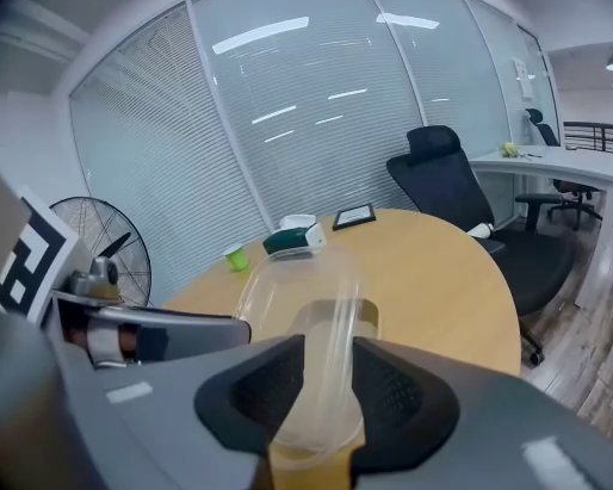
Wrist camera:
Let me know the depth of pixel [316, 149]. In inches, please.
34.7 in
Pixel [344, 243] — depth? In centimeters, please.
48.8 cm
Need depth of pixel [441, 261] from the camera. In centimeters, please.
26.5 cm
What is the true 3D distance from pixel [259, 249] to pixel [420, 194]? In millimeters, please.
780 mm
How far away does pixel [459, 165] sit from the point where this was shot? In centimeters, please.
72.5 cm
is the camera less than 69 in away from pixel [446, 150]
Yes
